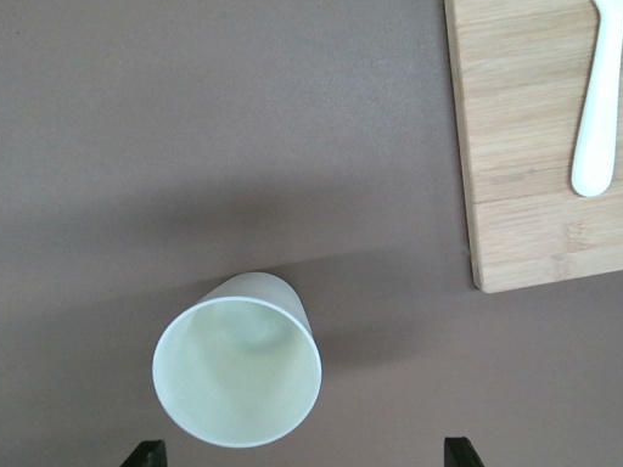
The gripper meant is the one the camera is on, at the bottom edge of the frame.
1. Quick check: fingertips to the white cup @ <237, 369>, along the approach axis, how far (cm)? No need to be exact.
11 cm
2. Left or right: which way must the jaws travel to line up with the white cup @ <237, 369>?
Left
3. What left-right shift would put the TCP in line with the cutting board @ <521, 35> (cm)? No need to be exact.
11 cm to the right
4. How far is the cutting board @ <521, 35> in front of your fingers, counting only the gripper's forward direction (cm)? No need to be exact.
10 cm
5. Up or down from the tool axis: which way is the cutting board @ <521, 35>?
Up
